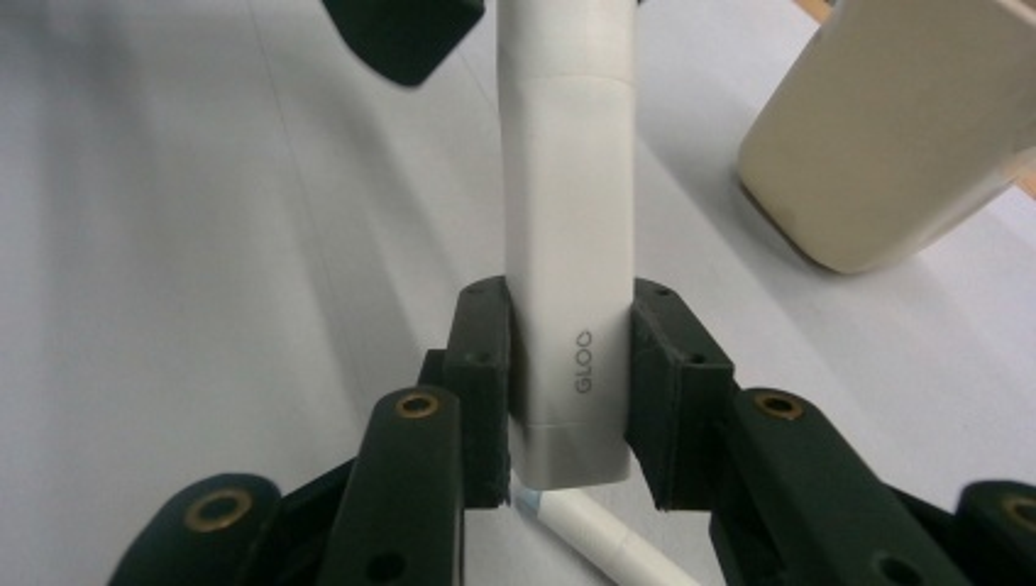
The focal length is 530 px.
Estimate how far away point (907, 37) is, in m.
0.173
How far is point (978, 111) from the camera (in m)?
0.162
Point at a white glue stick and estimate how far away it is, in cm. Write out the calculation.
Pixel: (570, 184)
Edges: (507, 244), (634, 244)
Span in pixels = 634 − 507 = 127 px
Physical span ≈ 1.9 cm
Depth = focal length × physical span ÷ span in pixels = 530 × 1.9 ÷ 127 = 7.9 cm
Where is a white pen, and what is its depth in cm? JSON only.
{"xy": [597, 543], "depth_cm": 13.6}
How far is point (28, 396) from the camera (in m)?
0.135
